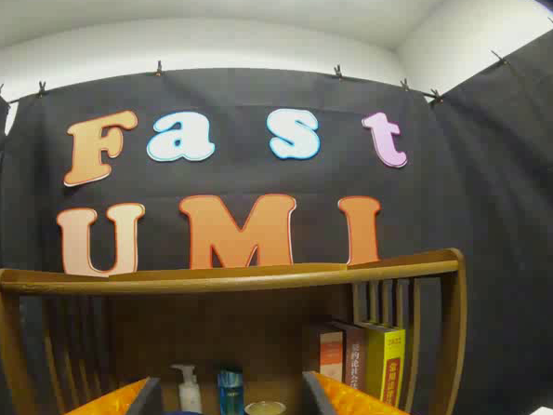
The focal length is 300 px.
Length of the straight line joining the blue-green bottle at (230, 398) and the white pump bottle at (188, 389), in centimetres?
Looks like 9.1 centimetres.
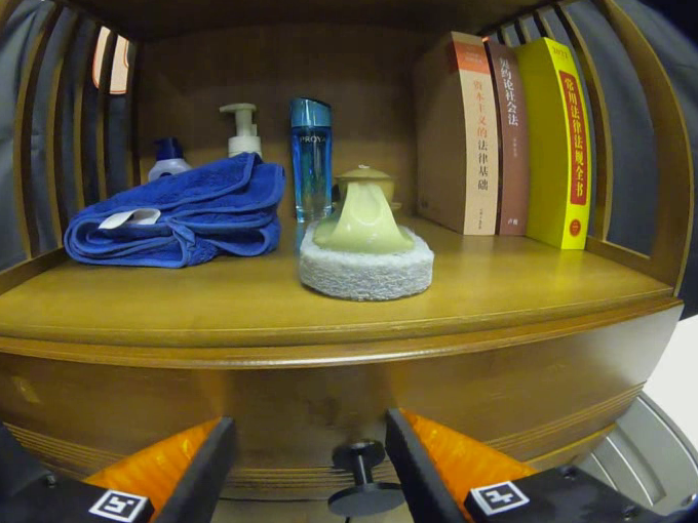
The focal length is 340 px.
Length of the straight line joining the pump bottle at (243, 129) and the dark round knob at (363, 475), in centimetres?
Looks like 44.4 centimetres.
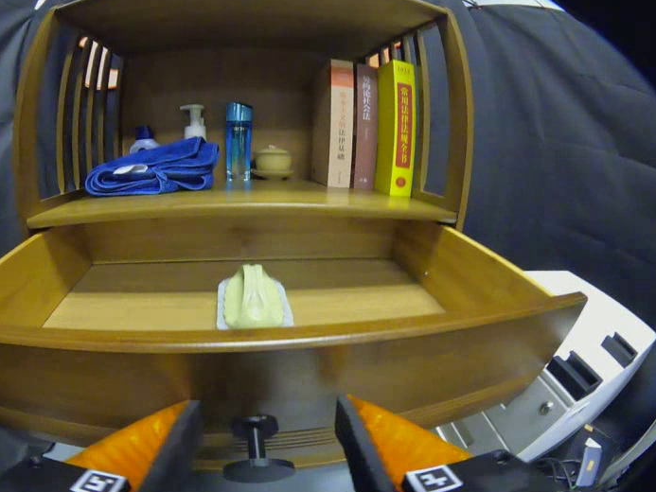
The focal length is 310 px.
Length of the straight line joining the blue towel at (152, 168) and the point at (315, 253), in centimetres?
Looks like 27.9 centimetres.
